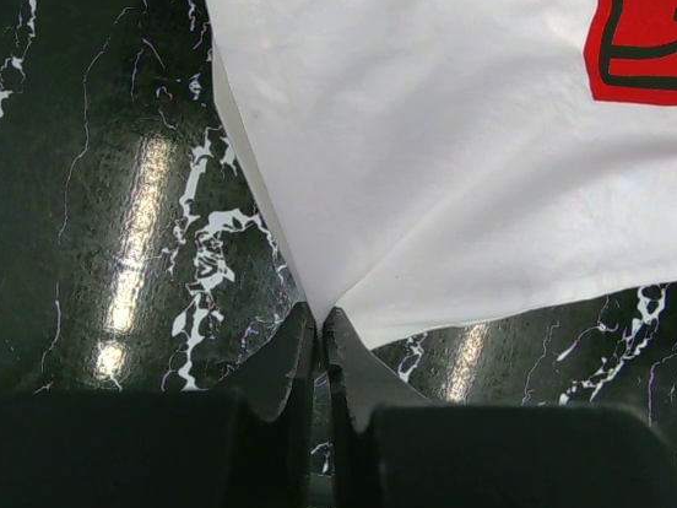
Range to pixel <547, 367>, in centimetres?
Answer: 33.5
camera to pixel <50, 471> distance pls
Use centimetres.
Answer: 3.0
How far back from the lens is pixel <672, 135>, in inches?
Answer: 11.3
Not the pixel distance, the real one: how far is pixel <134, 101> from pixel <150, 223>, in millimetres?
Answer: 66
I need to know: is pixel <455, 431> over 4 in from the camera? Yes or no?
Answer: no
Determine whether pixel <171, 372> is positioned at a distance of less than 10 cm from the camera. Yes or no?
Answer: no
